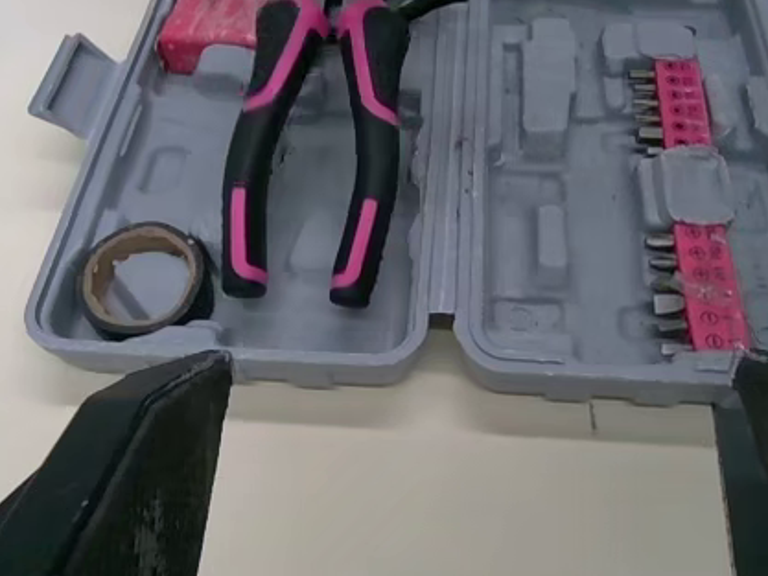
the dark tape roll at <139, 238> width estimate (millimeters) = 40
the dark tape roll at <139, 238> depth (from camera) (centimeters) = 23.1
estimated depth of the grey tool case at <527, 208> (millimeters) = 241
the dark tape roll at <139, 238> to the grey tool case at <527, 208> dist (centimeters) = 12.7
